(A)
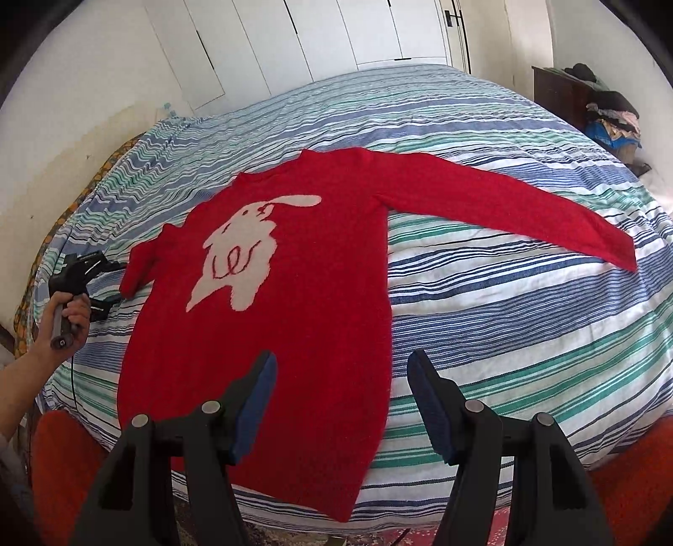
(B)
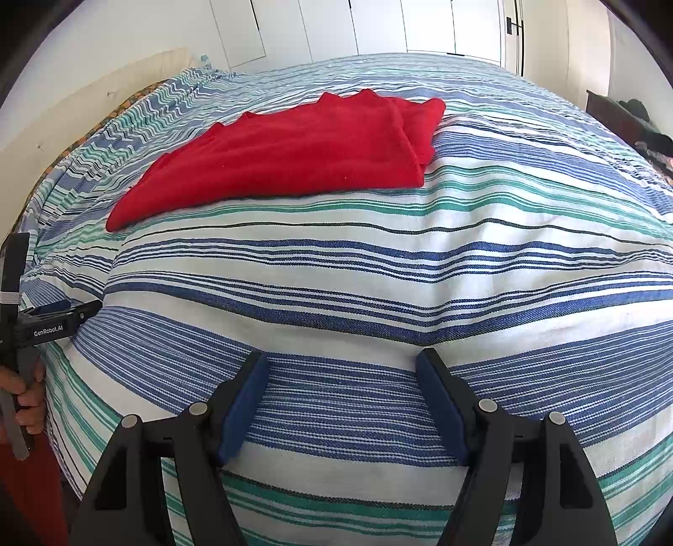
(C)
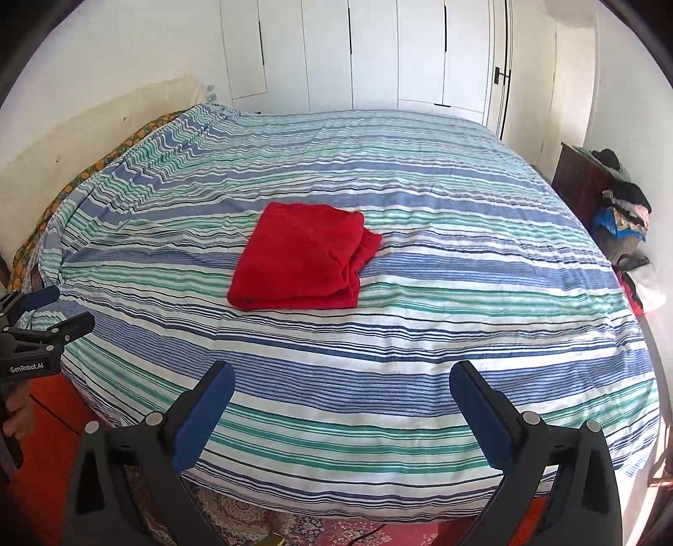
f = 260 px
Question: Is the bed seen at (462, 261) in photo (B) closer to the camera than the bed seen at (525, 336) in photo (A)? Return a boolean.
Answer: true

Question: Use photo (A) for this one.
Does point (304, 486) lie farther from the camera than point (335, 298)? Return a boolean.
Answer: false

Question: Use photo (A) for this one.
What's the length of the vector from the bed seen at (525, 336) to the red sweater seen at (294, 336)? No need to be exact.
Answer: 0.18m

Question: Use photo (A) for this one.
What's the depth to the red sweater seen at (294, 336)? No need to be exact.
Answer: 0.20m

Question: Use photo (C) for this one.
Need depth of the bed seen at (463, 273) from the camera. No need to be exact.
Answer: 0.36m

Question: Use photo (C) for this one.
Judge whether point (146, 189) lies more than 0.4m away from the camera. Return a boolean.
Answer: true

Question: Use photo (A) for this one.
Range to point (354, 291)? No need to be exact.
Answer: 0.22m

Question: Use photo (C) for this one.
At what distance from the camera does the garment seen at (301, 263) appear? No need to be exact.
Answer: 0.35m

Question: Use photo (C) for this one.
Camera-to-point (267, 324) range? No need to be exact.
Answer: 0.32m

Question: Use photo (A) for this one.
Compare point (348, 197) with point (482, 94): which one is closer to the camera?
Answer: point (348, 197)

